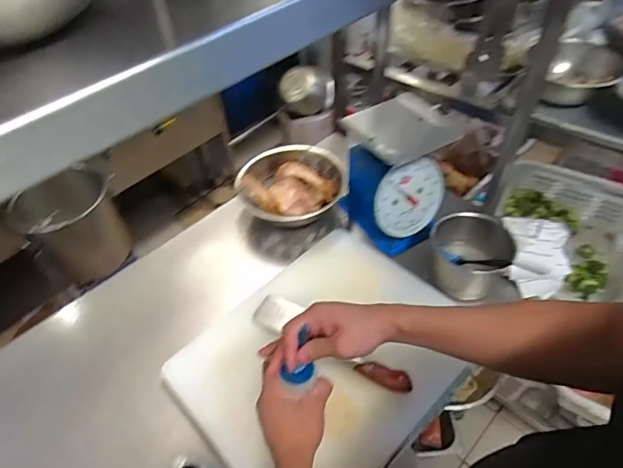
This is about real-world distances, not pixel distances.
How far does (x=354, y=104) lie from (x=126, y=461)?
1.806 metres

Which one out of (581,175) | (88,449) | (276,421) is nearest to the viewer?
(276,421)

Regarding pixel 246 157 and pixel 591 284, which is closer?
pixel 591 284

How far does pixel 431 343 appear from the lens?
524mm

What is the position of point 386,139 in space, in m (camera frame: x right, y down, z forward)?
(0.129, -0.166, 0.784)

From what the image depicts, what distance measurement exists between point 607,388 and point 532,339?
0.078 m

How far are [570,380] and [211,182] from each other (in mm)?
1887

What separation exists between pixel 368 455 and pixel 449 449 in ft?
2.195

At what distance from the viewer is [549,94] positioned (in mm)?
810

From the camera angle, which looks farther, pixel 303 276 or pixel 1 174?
pixel 303 276

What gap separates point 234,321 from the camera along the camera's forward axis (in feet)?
2.583

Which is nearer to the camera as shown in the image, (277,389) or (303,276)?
(277,389)

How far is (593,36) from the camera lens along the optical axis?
99.0cm

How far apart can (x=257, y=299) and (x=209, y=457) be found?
0.266m

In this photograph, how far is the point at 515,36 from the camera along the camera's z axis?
35.60 inches

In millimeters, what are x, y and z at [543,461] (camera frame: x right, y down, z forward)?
(223, 220, 454)

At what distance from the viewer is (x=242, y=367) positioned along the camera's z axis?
735mm

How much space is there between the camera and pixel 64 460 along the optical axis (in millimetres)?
659

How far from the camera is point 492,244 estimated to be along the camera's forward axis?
822mm

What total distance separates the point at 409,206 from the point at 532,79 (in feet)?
0.965

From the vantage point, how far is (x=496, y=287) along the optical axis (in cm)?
84.2

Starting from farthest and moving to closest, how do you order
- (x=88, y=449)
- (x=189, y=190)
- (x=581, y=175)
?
(x=189, y=190) → (x=581, y=175) → (x=88, y=449)

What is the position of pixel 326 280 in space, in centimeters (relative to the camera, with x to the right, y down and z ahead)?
(2.5, 8.4, 81.0)
